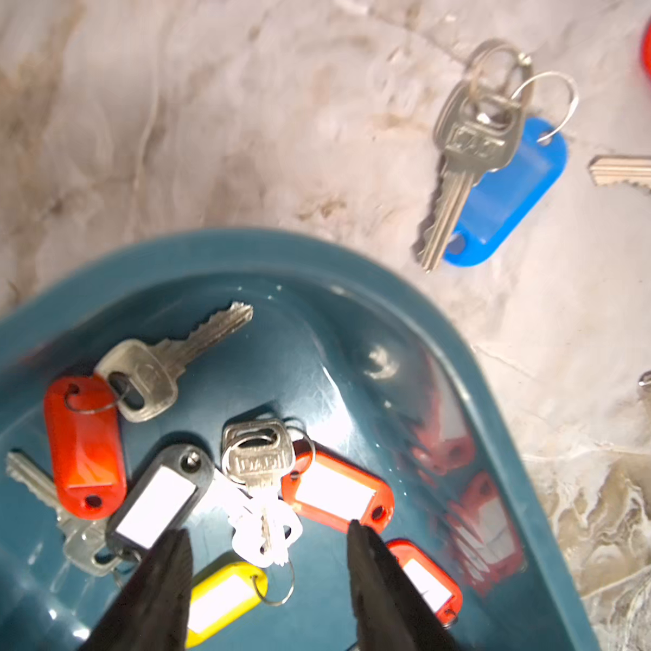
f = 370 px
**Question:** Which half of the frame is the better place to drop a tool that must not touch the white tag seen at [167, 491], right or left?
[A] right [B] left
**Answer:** A

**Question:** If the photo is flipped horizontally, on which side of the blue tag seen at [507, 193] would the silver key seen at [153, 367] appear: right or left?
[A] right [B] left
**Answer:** A

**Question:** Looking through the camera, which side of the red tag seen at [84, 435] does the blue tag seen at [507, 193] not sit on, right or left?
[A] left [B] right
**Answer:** A

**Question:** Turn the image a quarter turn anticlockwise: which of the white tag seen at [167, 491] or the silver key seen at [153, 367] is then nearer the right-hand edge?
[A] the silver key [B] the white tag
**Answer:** B

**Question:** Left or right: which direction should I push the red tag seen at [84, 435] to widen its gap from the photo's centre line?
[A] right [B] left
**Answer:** B

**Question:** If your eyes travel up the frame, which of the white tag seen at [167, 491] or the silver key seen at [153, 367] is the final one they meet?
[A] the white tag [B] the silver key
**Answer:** B

